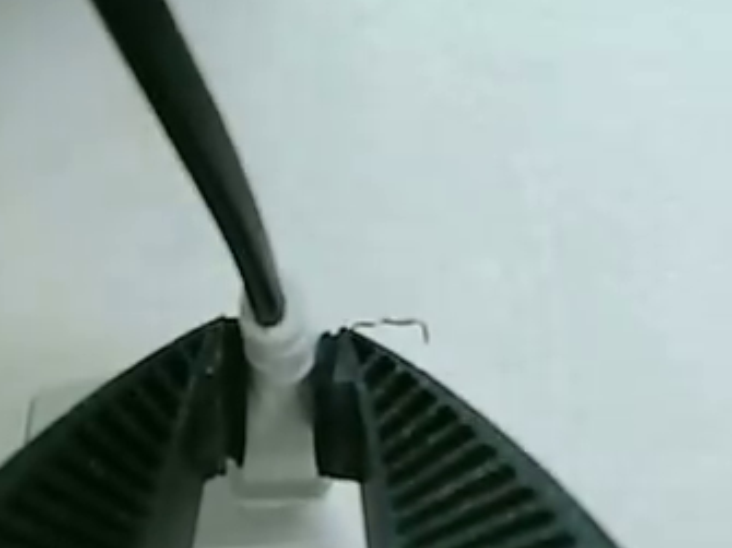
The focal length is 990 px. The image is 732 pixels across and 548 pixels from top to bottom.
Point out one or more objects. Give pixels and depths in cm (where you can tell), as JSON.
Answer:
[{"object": "white plug", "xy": [272, 389], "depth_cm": 12.4}, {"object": "white socket block", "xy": [261, 531]}]

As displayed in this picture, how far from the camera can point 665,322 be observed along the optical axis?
0.247 m

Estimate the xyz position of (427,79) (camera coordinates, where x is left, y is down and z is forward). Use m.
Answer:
(-0.017, -0.055, 0.278)

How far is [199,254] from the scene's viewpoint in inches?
9.52

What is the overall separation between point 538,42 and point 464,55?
0.077ft

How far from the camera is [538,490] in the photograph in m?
0.100

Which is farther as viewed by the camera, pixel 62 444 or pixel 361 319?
pixel 361 319

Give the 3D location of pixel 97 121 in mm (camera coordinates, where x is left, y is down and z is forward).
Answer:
(72, -41, 259)

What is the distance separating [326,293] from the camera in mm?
241

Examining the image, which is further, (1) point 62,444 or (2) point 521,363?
(2) point 521,363

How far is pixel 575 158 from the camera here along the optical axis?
27.0 cm

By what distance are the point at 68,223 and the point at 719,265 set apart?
164 mm

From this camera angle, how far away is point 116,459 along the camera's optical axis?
0.336ft

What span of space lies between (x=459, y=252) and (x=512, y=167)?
32 millimetres

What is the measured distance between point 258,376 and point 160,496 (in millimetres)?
26

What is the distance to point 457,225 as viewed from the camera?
0.835ft

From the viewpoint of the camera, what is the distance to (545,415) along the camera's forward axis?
0.758ft

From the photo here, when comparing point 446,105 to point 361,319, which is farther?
point 446,105
